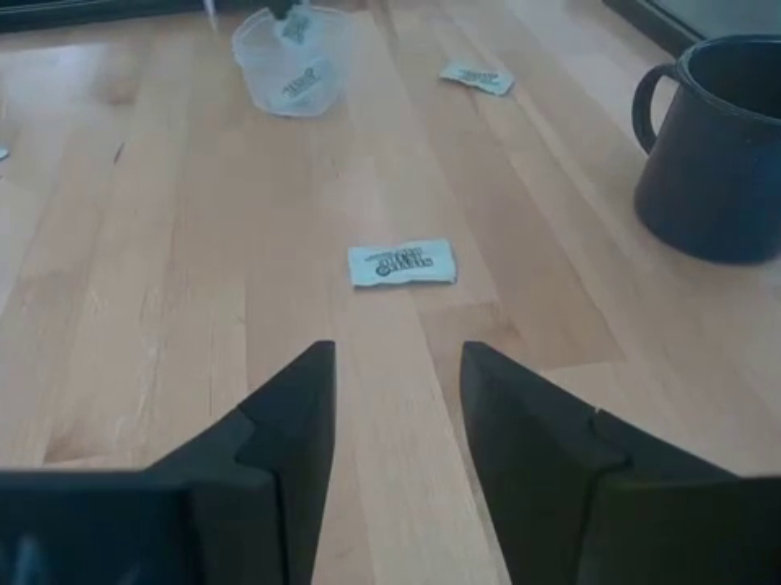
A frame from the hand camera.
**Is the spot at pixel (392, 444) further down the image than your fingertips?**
Yes.

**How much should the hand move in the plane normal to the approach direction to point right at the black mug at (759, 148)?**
Right 18.4 cm; up 3.2 cm.

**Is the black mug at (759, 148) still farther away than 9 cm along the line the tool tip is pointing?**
Yes.

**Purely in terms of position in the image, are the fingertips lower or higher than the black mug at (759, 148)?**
Lower.

